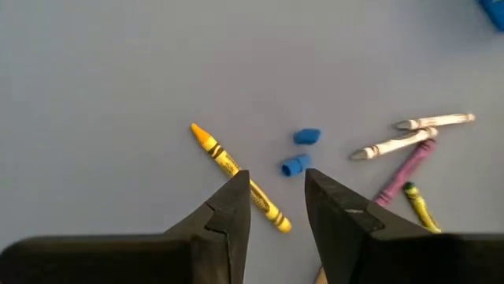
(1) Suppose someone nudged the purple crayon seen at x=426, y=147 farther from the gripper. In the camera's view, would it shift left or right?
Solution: right
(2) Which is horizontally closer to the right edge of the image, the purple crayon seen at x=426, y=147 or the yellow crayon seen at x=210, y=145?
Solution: the purple crayon
